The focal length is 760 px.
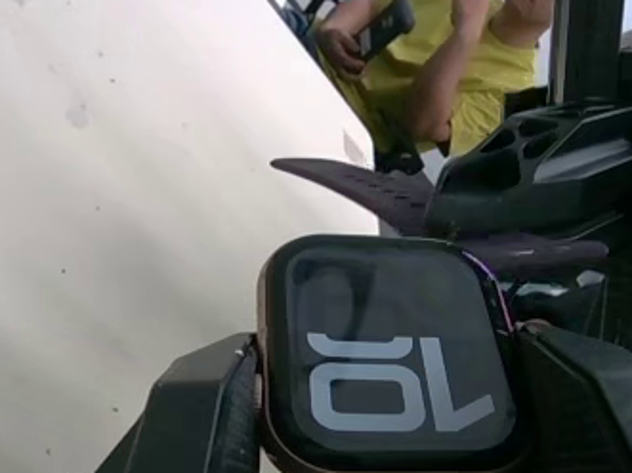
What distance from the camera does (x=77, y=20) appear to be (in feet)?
1.021

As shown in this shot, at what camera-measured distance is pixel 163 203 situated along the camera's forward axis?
0.918ft

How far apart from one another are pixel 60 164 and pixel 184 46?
0.180m

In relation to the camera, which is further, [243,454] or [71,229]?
[71,229]

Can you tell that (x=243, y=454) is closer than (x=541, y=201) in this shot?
Yes

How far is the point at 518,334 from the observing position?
0.102 meters

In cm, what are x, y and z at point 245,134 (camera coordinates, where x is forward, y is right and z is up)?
(40.2, -3.7, 5.3)

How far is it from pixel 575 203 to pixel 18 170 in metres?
0.158

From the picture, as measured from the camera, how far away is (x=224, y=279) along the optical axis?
0.937 feet

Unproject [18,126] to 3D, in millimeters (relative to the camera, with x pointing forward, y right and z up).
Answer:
(232, -90, 33)

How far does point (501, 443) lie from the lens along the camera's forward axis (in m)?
0.088

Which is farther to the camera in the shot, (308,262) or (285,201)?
(285,201)

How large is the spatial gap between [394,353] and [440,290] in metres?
0.014

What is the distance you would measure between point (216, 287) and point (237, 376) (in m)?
0.193

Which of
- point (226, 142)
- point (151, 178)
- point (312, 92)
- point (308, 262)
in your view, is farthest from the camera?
point (312, 92)

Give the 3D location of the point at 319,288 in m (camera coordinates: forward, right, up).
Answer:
(0.106, 0.001, -0.008)

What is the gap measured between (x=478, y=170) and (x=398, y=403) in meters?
0.060

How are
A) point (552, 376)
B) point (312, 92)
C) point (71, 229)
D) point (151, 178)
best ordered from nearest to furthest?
point (552, 376) → point (71, 229) → point (151, 178) → point (312, 92)

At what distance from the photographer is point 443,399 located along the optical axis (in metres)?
0.093

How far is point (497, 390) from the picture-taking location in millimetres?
94

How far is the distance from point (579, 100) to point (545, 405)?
10.1 cm

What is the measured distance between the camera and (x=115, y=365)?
0.204m

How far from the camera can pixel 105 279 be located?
22.4 centimetres
